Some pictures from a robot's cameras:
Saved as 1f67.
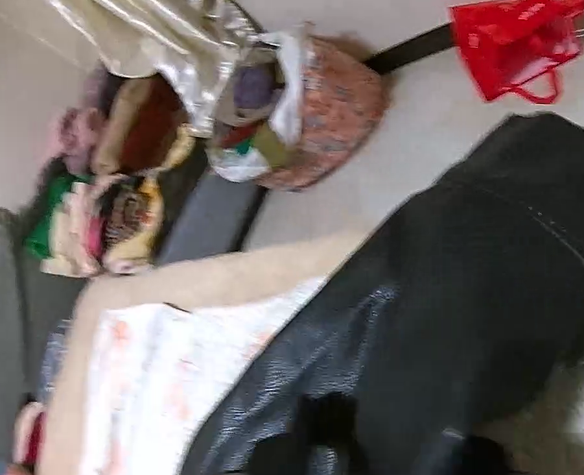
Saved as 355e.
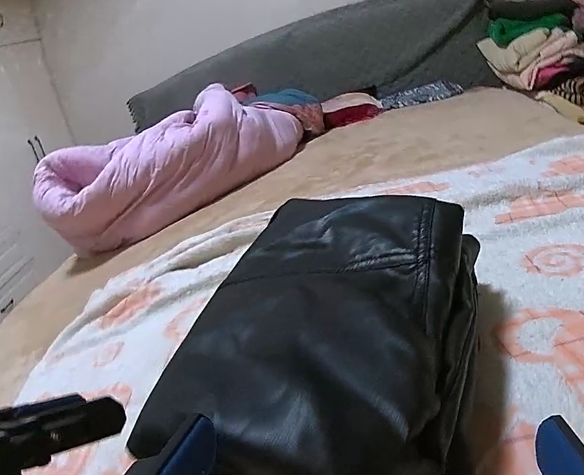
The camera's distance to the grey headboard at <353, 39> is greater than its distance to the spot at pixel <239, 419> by 1717 mm.
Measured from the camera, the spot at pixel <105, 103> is 2585 mm away.
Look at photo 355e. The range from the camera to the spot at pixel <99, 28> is 2387 mm.
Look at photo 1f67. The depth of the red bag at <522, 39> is 768 mm.
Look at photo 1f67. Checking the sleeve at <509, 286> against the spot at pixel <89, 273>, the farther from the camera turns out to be the spot at pixel <89, 273>.
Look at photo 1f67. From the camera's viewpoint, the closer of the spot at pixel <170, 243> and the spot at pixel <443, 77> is the spot at pixel <443, 77>.
